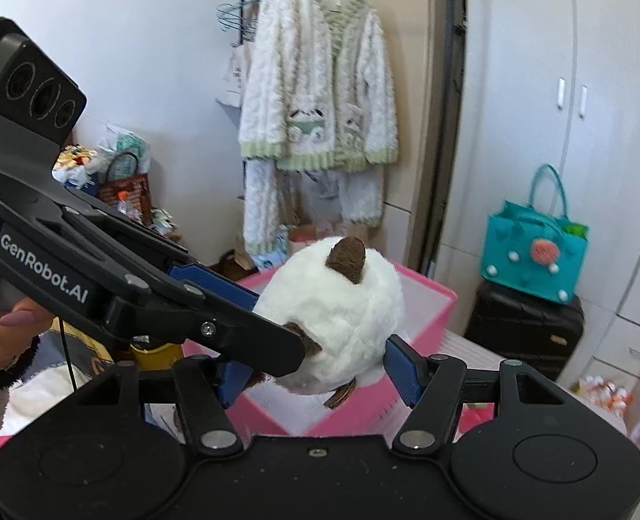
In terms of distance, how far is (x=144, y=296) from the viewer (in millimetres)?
78

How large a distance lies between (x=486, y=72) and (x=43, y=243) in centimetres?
110.4

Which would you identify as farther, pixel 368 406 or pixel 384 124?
pixel 384 124

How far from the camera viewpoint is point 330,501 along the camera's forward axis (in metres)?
0.040

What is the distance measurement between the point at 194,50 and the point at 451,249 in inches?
52.03

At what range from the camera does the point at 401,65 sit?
1077mm

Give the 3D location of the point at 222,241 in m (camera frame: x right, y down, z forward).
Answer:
(-0.499, -0.095, 1.676)

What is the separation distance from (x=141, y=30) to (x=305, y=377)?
4.805 ft

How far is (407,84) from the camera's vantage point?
1096 millimetres

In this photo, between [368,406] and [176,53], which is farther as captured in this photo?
[176,53]

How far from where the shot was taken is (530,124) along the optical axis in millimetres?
795

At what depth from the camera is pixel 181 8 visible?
1.030m

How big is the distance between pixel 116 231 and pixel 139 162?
1214mm

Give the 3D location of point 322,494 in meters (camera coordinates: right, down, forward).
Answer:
(0.000, 0.035, 0.042)

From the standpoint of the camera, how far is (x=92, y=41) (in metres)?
0.858

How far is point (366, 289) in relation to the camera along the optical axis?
0.141 metres

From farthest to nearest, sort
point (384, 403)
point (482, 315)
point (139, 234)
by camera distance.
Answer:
point (482, 315) → point (384, 403) → point (139, 234)

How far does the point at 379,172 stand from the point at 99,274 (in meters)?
1.277

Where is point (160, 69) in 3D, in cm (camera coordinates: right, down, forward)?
(-65.4, -79.2, 111.7)

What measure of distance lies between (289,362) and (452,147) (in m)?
1.119

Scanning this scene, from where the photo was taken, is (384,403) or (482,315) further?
(482,315)

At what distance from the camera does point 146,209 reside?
43.34 inches

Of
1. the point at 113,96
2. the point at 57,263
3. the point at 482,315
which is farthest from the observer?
the point at 113,96
